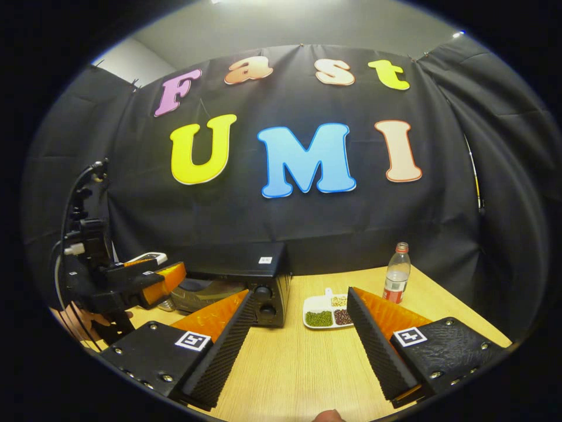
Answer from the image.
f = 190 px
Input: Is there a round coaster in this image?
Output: no
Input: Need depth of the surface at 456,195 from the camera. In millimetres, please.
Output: 567
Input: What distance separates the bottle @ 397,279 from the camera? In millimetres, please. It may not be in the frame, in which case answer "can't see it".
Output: 361
